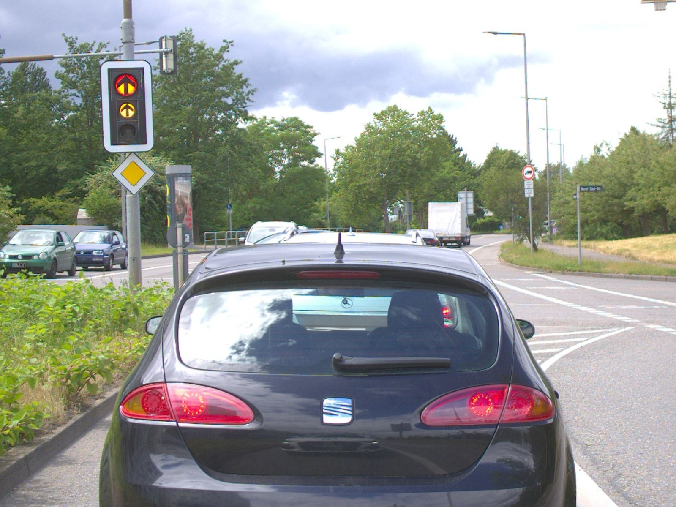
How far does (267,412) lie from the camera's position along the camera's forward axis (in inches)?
188

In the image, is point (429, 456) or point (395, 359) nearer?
point (429, 456)

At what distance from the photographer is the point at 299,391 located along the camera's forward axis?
191 inches

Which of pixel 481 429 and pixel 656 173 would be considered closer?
pixel 481 429

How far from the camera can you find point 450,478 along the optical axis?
4805 mm

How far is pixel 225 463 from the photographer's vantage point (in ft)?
16.1

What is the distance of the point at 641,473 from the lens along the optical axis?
9214mm

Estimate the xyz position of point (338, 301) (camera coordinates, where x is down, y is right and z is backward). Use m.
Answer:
(0.17, 0.00, -5.20)

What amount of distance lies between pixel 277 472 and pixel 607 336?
1615cm

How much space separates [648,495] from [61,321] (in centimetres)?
718

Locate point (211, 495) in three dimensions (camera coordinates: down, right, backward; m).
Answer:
(0.81, -0.42, -4.87)

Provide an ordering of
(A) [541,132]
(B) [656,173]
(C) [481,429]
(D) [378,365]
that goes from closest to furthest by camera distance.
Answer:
(C) [481,429] → (D) [378,365] → (A) [541,132] → (B) [656,173]

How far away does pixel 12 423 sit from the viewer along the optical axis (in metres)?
8.52

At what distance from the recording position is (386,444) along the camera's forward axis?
15.7 ft

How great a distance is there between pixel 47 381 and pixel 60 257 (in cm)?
3159

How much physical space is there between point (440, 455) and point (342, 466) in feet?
1.08

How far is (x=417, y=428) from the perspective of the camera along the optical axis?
189 inches

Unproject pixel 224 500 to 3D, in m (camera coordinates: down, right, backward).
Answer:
(0.80, -0.37, -4.73)

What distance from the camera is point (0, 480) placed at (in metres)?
7.01

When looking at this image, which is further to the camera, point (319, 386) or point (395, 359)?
point (395, 359)

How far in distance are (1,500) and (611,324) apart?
1658 centimetres

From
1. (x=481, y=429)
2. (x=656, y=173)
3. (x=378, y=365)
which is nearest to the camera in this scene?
(x=481, y=429)

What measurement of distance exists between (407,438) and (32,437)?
4.01m
